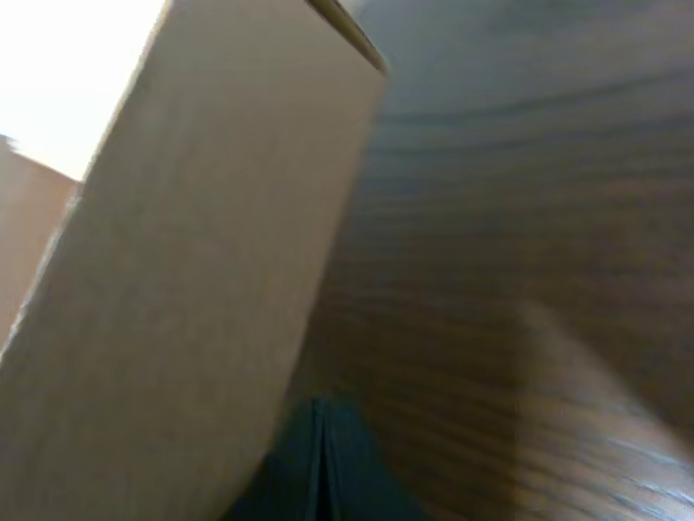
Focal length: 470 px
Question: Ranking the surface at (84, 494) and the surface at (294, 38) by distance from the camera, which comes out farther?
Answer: Probably the surface at (294, 38).

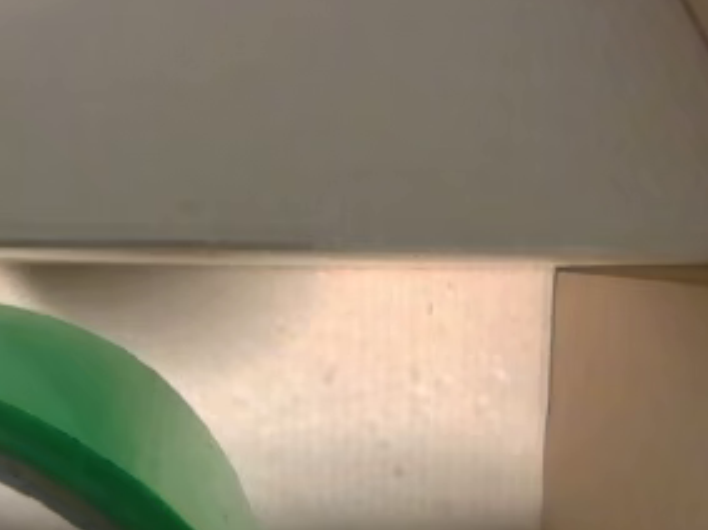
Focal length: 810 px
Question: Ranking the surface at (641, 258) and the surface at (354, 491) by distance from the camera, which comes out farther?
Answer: Probably the surface at (354, 491).

